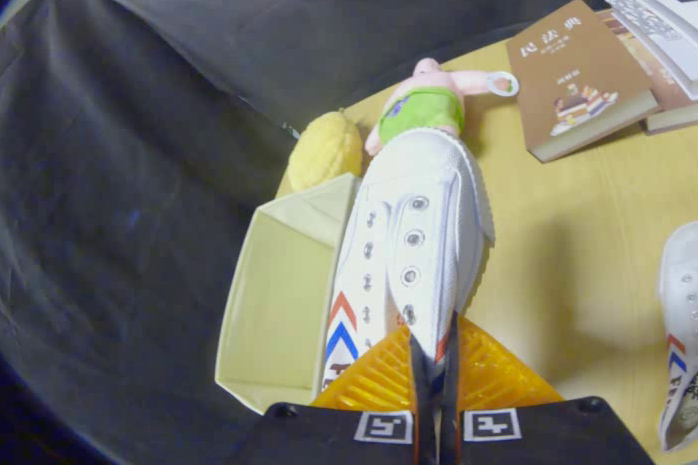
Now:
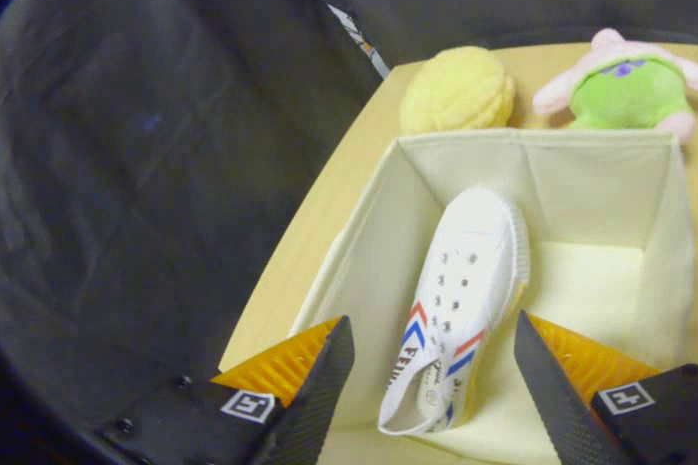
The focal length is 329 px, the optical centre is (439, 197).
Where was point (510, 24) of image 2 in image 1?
[370, 73]
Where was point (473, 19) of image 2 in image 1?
[343, 77]
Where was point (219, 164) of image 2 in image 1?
[192, 243]
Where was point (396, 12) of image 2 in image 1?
[284, 90]
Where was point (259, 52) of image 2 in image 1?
[193, 152]
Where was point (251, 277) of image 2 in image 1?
hidden
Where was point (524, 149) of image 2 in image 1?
[307, 199]
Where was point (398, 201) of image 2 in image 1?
[273, 242]
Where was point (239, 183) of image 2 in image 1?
[211, 254]
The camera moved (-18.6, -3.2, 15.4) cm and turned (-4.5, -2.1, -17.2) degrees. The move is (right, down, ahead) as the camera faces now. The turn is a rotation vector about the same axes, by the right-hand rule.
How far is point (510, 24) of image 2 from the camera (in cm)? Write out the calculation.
In image 1: (370, 73)
Lens distortion: too large to triangulate
Depth ≈ 62.9 cm
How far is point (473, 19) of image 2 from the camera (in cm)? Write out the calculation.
In image 1: (343, 77)
Lens distortion: too large to triangulate
Depth ≈ 64.2 cm
